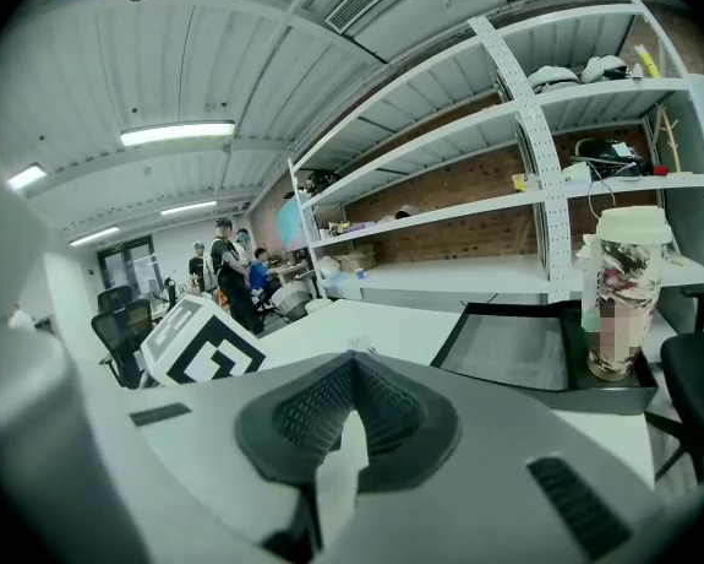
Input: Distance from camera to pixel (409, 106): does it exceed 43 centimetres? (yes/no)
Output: yes
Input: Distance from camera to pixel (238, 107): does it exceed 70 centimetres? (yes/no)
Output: yes
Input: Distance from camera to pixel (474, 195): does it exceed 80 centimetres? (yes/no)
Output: yes
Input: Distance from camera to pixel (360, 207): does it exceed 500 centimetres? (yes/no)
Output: no
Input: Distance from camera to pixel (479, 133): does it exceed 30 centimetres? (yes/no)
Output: yes
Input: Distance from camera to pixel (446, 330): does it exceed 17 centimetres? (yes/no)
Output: yes
